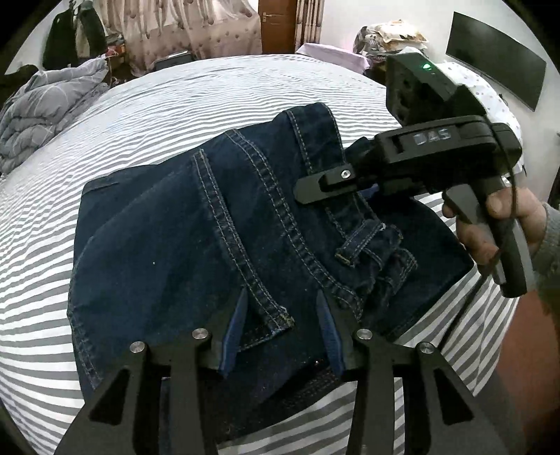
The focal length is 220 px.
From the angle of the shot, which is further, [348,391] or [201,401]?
[348,391]

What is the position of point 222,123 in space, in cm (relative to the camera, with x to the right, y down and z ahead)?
(-10.2, -19.8, 33.1)

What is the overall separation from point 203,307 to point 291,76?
768 millimetres

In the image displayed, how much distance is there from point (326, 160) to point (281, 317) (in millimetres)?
106

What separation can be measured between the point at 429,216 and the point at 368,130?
0.283 meters

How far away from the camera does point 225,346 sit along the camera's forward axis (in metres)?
0.070

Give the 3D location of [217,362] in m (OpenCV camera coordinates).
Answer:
(-0.022, 0.043, 0.063)

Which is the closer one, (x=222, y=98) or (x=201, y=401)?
(x=201, y=401)

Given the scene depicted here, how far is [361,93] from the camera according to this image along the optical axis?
0.555 m

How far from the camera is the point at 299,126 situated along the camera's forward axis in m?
0.130

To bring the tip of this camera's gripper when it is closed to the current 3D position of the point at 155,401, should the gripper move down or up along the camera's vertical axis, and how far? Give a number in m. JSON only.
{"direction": "down", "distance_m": 0.022}

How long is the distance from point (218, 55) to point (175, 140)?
3247 millimetres

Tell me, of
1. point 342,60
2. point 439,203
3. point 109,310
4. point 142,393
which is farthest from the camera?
point 342,60

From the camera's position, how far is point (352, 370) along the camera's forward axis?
0.198 feet

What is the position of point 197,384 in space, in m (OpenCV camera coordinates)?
(-0.024, 0.042, 0.048)

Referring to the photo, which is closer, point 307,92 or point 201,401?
point 201,401

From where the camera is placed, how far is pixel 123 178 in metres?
0.188

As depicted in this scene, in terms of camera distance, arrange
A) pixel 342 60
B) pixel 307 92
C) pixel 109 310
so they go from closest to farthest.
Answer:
pixel 109 310 → pixel 307 92 → pixel 342 60

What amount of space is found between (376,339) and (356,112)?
50.8cm

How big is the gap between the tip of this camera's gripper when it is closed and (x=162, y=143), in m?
0.311

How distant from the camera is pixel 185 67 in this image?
0.765 m

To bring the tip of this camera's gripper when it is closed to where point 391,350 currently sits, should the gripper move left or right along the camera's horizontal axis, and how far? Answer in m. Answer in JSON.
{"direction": "right", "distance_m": 0.042}

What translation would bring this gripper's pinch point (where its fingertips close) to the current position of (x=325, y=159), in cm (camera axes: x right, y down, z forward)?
(3.1, -8.8, 1.0)

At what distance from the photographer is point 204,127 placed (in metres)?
0.321

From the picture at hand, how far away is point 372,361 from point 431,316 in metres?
0.160

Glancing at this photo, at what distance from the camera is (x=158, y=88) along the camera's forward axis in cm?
53.1

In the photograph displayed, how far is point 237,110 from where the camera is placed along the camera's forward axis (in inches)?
14.50
